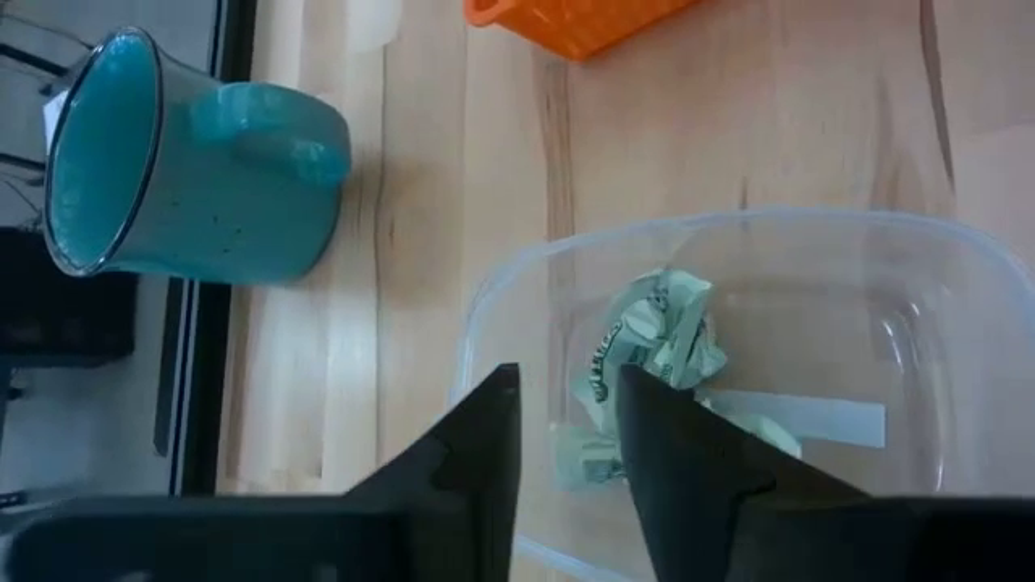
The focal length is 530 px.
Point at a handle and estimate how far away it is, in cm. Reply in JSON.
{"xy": [282, 126], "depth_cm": 21.7}
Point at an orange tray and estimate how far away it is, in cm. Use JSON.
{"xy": [576, 26], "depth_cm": 18.8}
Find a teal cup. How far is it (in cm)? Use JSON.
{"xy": [199, 164], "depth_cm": 21.6}
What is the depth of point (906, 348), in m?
0.15
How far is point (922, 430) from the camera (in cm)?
14.4
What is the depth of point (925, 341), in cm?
14.6
